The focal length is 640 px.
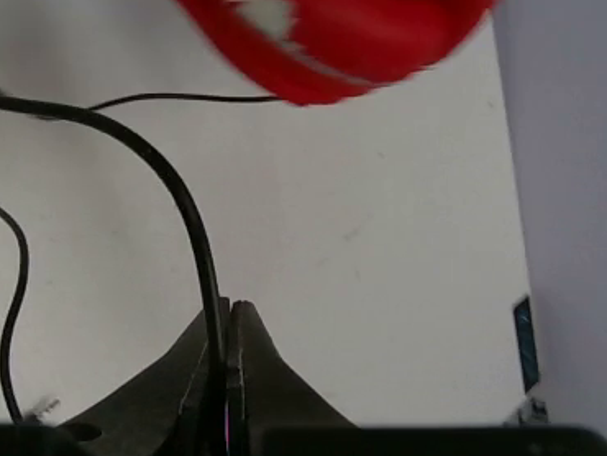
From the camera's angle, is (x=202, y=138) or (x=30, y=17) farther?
(x=202, y=138)

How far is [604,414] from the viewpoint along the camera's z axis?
69.5 centimetres

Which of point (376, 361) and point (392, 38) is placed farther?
point (376, 361)

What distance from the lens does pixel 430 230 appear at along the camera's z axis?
0.574 meters

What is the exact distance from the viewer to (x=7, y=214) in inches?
13.19

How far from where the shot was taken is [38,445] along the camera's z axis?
0.033 m

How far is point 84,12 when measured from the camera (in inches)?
13.98

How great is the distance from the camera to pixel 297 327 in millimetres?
480

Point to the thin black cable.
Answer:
(171, 176)

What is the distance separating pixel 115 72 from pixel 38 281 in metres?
0.128

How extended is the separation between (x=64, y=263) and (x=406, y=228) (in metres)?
0.296

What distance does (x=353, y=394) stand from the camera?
527 mm

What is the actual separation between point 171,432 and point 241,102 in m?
0.376

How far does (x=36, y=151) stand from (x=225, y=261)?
0.473 ft

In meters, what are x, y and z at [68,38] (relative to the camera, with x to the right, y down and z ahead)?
(-0.131, -0.106, 0.350)

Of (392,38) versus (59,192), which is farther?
(59,192)

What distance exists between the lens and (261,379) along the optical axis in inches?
3.71

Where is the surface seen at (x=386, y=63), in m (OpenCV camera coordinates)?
(0.027, -0.053, 0.212)
